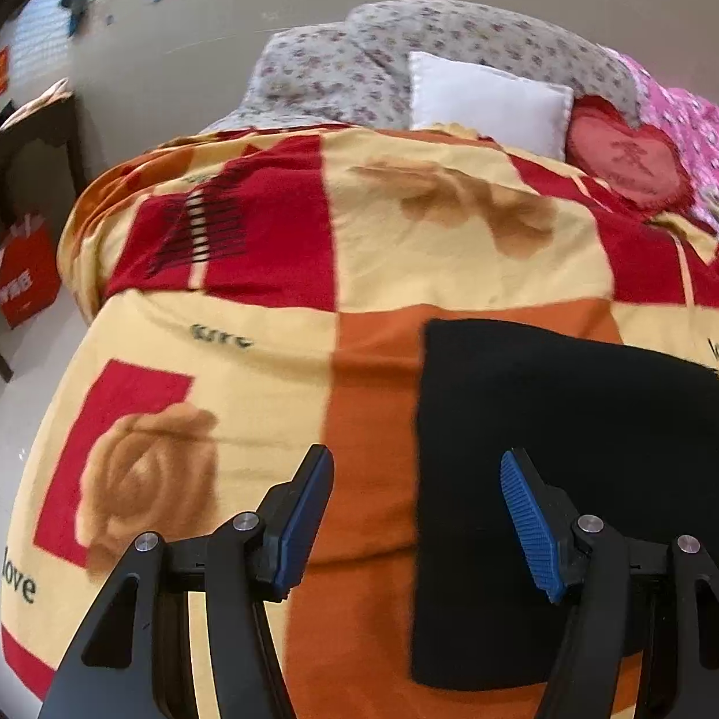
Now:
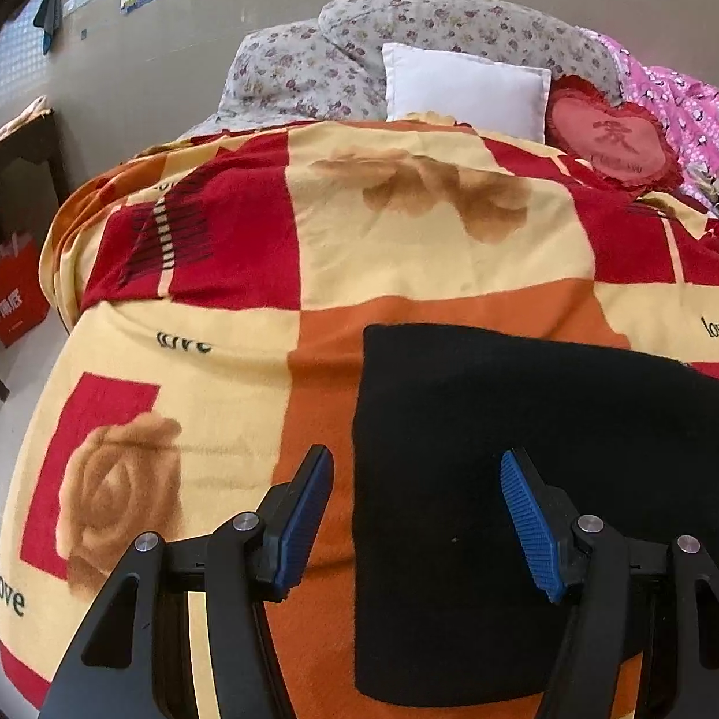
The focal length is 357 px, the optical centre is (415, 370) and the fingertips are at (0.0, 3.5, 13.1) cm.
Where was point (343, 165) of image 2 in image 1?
[381, 174]
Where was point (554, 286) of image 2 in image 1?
[575, 303]
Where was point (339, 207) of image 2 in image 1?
[376, 215]
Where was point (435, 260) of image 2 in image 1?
[466, 272]
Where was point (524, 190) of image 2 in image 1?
[550, 210]
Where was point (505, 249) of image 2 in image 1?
[531, 265]
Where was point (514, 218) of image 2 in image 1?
[541, 237]
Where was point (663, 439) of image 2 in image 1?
[674, 448]
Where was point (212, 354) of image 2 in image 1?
[251, 349]
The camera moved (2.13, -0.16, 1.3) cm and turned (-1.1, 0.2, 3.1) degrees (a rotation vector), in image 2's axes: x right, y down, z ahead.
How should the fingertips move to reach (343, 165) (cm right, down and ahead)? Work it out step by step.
Same point in image 1: (381, 174)
Lens distortion: too large to triangulate
Estimated depth ≈ 26.5 cm
Right of the camera ≈ -6.2 cm
Down from the camera ≈ -17.5 cm
From the fingertips = (right, down, depth) - fingertips = (-6.2, -17.5, 26.5) - (0.0, 3.5, 13.1) = (-6.2, -21.0, 13.4) cm
Would closing now pinch that exact spot? no
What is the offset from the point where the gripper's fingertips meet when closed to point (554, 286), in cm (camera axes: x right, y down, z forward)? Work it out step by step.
Same point in image 1: (575, 303)
Lens distortion: too large to triangulate
Estimated depth ≈ 26.8 cm
Right of the camera ≈ 11.2 cm
Down from the camera ≈ -6.8 cm
From the fingertips = (right, down, depth) - fingertips = (11.2, -6.8, 26.8) - (0.0, 3.5, 13.1) = (11.2, -10.3, 13.7) cm
Would closing now pinch that exact spot? no
